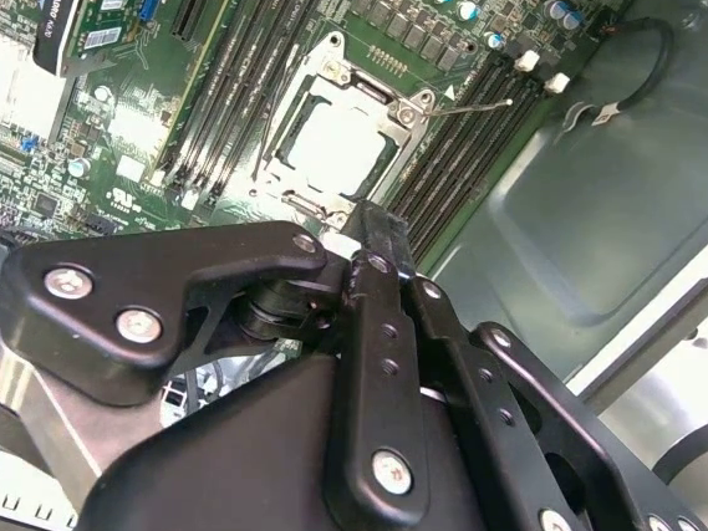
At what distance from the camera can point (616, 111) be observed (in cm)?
22.8

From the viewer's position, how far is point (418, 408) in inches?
3.05

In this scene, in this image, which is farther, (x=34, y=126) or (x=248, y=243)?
(x=34, y=126)

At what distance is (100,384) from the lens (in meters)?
0.065

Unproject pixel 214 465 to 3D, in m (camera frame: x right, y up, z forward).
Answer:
(-0.017, -0.025, 0.060)

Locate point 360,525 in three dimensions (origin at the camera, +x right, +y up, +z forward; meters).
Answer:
(0.001, -0.031, 0.059)

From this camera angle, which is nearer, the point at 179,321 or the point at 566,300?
the point at 179,321

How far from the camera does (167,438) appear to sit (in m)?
0.061

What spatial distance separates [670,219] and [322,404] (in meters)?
0.159

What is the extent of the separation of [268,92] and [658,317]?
0.206 meters

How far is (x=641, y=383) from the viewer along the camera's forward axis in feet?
1.135

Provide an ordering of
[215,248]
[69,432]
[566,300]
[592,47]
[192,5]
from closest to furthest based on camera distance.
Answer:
[69,432] → [215,248] → [566,300] → [192,5] → [592,47]

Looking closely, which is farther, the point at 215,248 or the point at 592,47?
the point at 592,47

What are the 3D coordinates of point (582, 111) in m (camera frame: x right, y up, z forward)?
(0.117, 0.079, 0.253)

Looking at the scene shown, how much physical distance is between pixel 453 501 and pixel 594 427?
4.6 centimetres

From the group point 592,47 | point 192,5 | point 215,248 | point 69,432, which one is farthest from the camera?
point 592,47

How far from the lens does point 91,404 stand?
0.218ft

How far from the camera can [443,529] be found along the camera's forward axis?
0.219ft

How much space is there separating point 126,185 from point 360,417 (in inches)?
10.28

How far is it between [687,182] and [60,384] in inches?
7.89

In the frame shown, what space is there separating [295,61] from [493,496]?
235mm

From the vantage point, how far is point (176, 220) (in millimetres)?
295

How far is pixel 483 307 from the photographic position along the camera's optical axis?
0.252 m
